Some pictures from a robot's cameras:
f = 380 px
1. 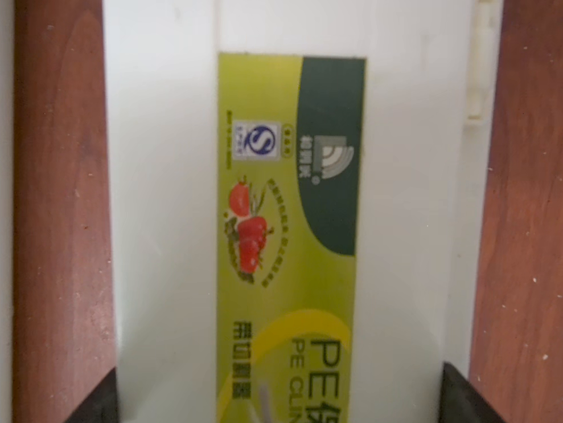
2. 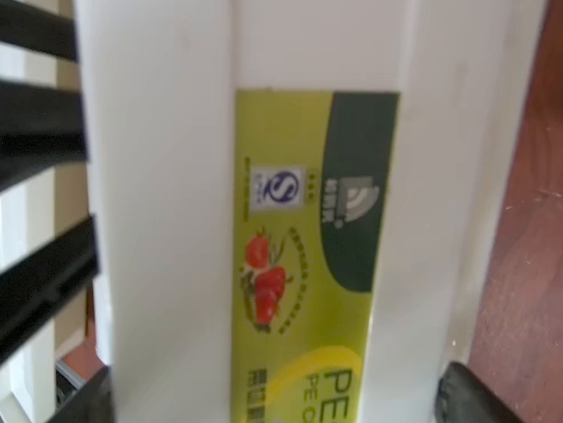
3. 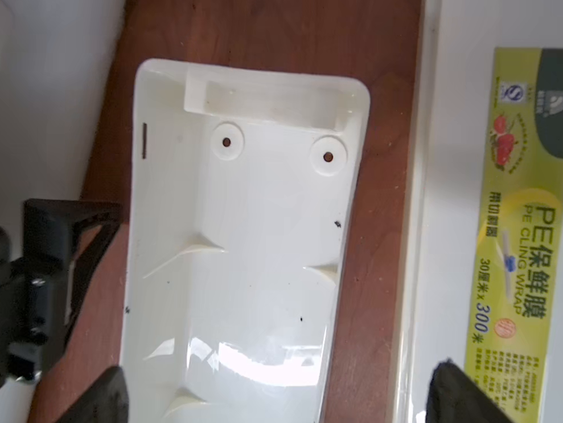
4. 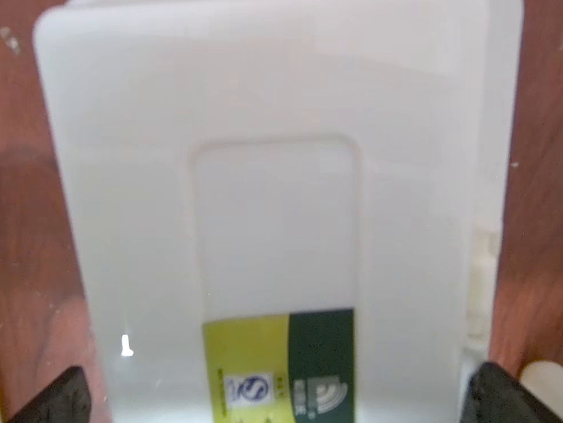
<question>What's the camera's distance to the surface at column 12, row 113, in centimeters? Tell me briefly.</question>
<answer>It's about 9.5 cm away.</answer>
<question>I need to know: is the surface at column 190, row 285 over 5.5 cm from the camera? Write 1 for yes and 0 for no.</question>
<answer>1</answer>
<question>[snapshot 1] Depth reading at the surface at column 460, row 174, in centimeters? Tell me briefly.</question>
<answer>I'd estimate 7.5 cm.</answer>
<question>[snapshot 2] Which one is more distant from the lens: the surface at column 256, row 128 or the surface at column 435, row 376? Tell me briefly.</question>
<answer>Looks like the surface at column 435, row 376.</answer>
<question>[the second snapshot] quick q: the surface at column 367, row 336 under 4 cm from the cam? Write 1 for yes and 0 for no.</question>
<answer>0</answer>
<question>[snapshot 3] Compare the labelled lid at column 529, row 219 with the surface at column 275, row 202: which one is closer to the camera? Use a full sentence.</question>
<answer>The labelled lid at column 529, row 219 is nearer the lens.</answer>
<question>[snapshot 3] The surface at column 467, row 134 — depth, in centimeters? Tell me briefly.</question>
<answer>Approximately 15.0 cm.</answer>
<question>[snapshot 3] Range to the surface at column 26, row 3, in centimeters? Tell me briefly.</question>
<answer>Maybe 17.3 cm.</answer>
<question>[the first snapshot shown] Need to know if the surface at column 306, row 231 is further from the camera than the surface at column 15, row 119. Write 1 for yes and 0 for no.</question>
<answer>0</answer>
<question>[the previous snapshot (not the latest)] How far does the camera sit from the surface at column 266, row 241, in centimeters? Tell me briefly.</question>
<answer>I'd estimate 20.7 cm.</answer>
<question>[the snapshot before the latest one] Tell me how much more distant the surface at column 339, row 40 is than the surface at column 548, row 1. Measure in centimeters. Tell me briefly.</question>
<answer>By about 4.7 cm.</answer>
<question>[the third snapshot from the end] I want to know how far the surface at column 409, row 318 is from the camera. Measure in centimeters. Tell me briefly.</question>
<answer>I'd estimate 8.3 cm.</answer>
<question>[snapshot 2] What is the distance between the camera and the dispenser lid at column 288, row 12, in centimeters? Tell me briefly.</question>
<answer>Looks like 5.7 cm.</answer>
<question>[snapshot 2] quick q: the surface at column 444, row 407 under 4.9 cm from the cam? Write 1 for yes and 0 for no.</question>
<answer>0</answer>
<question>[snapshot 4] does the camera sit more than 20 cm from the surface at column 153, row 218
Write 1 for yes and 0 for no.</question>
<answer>0</answer>
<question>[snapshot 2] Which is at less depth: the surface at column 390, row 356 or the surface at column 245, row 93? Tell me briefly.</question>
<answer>The surface at column 245, row 93 is nearer the lens.</answer>
